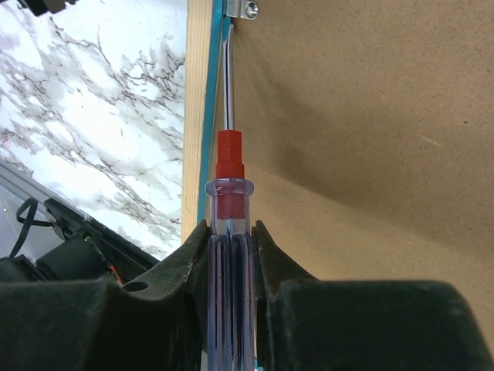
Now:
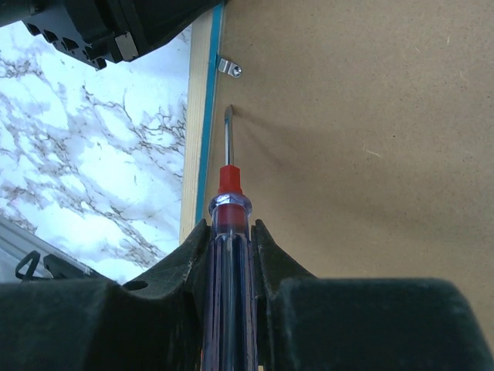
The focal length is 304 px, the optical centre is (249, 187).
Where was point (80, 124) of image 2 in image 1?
[56, 64]
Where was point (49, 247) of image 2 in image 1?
[48, 191]
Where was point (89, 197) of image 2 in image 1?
[78, 147]
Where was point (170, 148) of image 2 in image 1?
[156, 101]
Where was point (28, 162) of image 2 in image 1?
[10, 104]
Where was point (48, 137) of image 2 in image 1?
[25, 78]
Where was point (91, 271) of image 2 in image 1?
[90, 219]
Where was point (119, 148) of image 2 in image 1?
[101, 97]
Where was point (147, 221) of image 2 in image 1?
[138, 178]
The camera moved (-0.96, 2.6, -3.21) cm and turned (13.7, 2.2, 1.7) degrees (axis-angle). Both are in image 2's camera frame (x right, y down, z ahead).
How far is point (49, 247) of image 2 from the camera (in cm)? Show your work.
In image 1: (48, 191)
Lens distortion: small
With the camera's turn undone = (48, 191) rotated by (-13.7, -2.2, -1.7) degrees = (24, 273)
Shift in y = 273 − 247 = 26 px
Pixels from centre = 273 − 187 = 86 px
Depth = (focal length × move down − pixels from centre × move ahead) / shift = (304 × 2.6 − 86 × (-3.21)) / 26 = (790.4 − (-276.06)) / 26 = 1066.46 / 26 = 41.0 cm
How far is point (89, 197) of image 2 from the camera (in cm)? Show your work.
In image 1: (78, 147)
Lens distortion: small
With the camera's turn undone = (78, 147) rotated by (-13.7, -2.2, -1.7) degrees = (62, 225)
Shift in y = 225 − 197 = 28 px
Pixels from centre = 225 − 187 = 38 px
Depth = (focal length × move down − pixels from centre × move ahead) / shift = (304 × 2.6 − 38 × (-3.21)) / 28 = (790.4 − (-121.98)) / 28 = 912.38 / 28 = 32.6 cm
